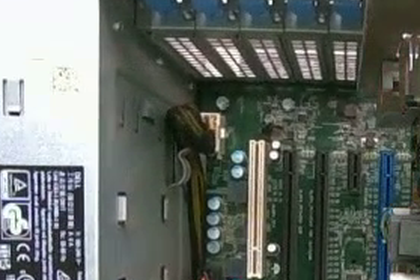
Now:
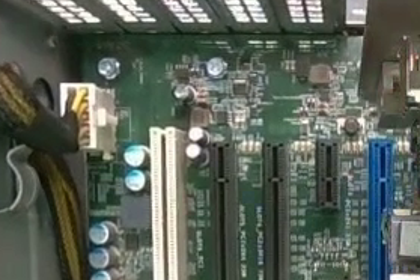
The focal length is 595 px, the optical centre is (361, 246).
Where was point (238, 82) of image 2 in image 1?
[301, 113]
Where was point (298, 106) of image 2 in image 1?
[337, 129]
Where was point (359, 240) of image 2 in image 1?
[372, 213]
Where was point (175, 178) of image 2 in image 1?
[262, 171]
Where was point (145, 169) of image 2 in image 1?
[243, 165]
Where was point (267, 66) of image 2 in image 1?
[319, 105]
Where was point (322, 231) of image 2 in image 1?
[350, 206]
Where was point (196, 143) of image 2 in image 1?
[275, 150]
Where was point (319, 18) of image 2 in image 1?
[353, 78]
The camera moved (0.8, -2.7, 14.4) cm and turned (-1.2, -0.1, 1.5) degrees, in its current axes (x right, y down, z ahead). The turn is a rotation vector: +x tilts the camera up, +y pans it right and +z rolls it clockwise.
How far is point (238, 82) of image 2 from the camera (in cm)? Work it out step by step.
In image 1: (301, 113)
Lens distortion: small
Without the rotation = (301, 113) rotated by (1.2, 0.1, -1.5) degrees = (298, 101)
Disparity in x = 298 − 238 = 60 px
Pixels from centre = 298 − 361 = -63 px
Depth = (focal length × move right − pixels from centre × move ahead) / disparity = (595 × 0.8 − (-63) × 14.4) / 60 = (476 − (-907.2)) / 60 = 1383.2 / 60 = 23.1 cm
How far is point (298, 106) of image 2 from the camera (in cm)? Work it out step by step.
In image 1: (337, 129)
Lens distortion: small
Without the rotation = (337, 129) rotated by (1.2, 0.1, -1.5) degrees = (335, 117)
Disparity in x = 335 − 298 = 37 px
Pixels from centre = 335 − 361 = -26 px
Depth = (focal length × move right − pixels from centre × move ahead) / disparity = (595 × 0.8 − (-26) × 14.4) / 37 = (476 − (-374.4)) / 37 = 850.4 / 37 = 23.0 cm
